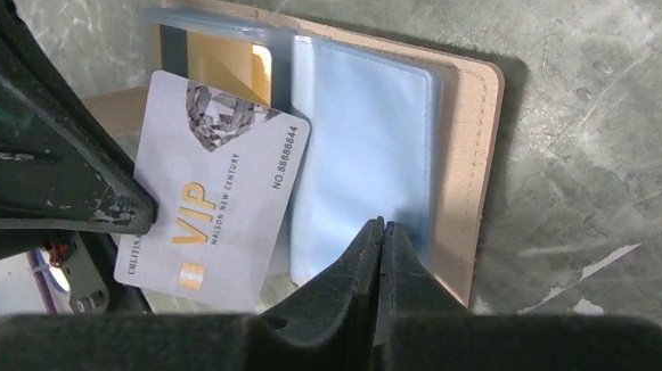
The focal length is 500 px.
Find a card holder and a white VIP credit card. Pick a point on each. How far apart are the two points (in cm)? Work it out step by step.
Card holder: at (365, 97), depth ≈ 14.8 cm
White VIP credit card: at (221, 143), depth ≈ 16.9 cm
Gap across the image ≈ 5.2 cm
Depth gap = 16.9 - 14.8 = 2.1 cm
Straight-line distance = √(gap across the image² + depth gap²) = √(5.2² + 2.1²) = 5.6 cm
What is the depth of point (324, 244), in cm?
17.5
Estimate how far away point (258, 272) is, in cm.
18.8
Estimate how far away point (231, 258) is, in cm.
18.6
